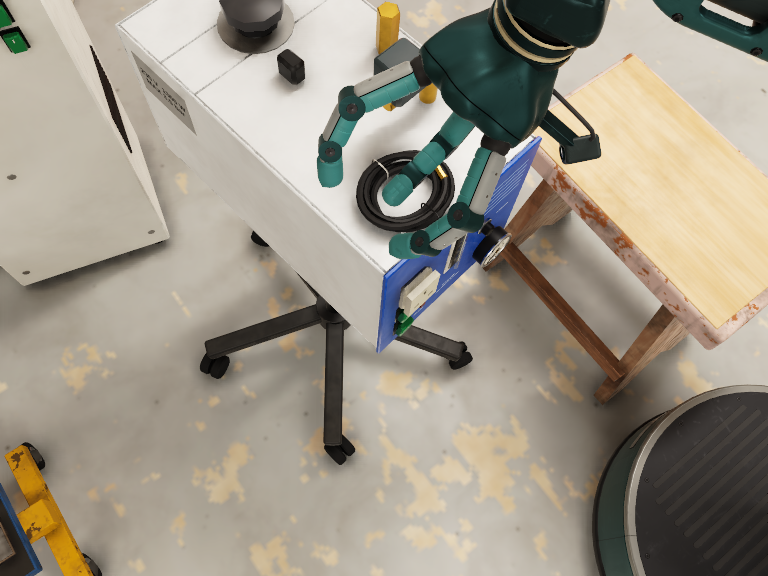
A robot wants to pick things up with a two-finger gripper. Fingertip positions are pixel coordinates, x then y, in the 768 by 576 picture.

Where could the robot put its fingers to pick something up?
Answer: [[277, 83], [306, 62]]

